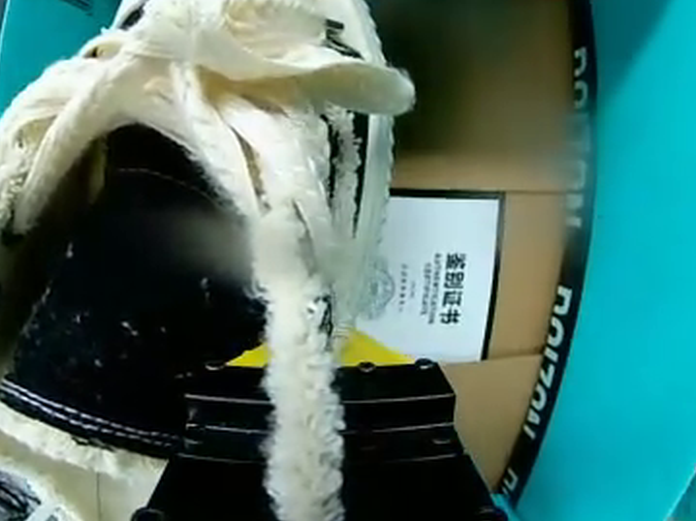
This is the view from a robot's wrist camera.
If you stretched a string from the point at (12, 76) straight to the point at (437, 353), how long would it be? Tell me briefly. Roughly 27 cm.
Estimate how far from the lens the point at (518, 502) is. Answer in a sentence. That's 26 cm.
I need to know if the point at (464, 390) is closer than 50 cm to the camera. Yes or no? Yes.
